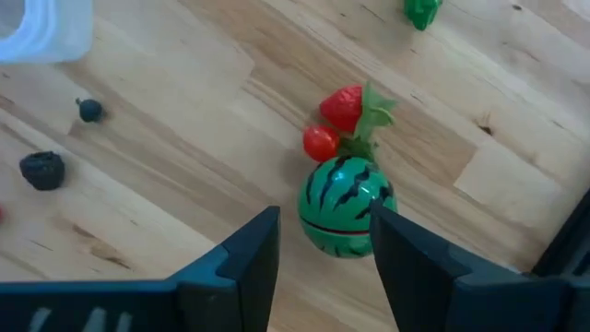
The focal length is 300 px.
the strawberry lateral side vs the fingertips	right
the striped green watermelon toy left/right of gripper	right
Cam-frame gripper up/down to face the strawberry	up
